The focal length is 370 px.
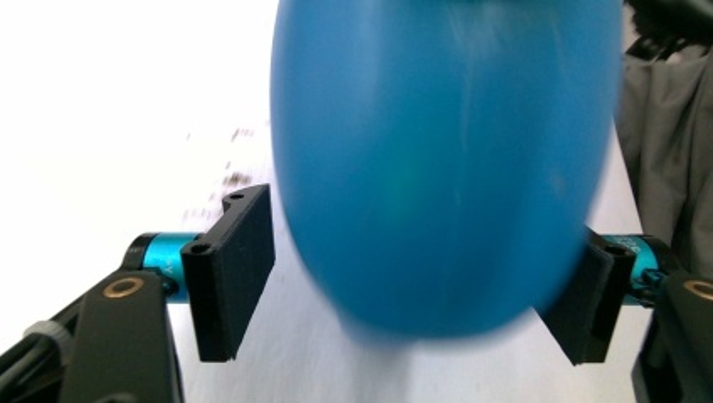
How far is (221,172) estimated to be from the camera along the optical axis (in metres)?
0.224

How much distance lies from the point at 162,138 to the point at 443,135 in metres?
0.215

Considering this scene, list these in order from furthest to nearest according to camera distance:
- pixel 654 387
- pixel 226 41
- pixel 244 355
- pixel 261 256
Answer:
pixel 226 41
pixel 244 355
pixel 261 256
pixel 654 387

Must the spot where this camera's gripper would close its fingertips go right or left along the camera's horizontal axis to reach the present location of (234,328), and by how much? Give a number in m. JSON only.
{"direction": "left", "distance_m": 0.038}

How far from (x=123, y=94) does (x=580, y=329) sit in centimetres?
28.5

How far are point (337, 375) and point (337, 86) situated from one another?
0.152 meters

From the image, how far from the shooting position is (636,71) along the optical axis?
0.299 metres

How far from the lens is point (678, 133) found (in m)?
0.257

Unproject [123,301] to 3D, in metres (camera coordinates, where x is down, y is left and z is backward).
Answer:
(0.018, 0.042, -0.065)

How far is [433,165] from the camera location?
0.076m

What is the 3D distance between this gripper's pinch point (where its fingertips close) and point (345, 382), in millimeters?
107

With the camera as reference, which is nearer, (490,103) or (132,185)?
(490,103)

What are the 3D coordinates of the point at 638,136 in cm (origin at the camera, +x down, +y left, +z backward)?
(-4.9, -21.1, -27.1)

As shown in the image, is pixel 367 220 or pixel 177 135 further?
pixel 177 135

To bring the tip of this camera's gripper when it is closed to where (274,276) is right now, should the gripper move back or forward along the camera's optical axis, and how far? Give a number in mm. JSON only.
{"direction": "forward", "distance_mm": 86}

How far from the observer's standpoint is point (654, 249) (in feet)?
0.281

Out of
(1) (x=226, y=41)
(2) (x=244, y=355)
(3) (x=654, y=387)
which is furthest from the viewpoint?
(1) (x=226, y=41)

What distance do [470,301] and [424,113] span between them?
1.83 inches

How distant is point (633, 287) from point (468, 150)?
0.049 metres

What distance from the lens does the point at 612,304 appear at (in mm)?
80

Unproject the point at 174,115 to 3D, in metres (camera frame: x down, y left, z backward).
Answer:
(-0.057, 0.121, -0.240)

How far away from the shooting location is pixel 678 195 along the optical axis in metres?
0.248

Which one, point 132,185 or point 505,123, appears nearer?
point 505,123

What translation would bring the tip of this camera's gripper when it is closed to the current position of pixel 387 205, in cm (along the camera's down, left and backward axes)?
(-0.7, 0.3, 3.3)

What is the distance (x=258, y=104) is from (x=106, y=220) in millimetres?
115

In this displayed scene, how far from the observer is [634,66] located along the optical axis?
0.304 m

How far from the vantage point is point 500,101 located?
0.072 m
